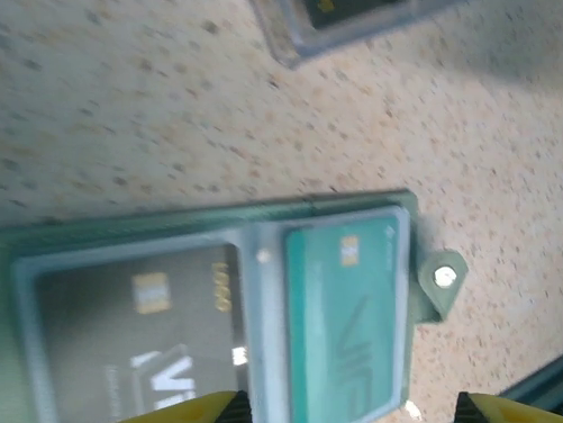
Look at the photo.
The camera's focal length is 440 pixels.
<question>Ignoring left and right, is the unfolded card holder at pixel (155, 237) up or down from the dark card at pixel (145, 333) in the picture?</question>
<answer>Up</answer>
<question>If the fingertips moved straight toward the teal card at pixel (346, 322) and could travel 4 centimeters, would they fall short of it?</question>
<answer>Yes</answer>
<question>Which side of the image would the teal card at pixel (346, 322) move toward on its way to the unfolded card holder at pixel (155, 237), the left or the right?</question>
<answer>Left</answer>
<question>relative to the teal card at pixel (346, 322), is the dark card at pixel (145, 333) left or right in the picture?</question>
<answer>Left</answer>
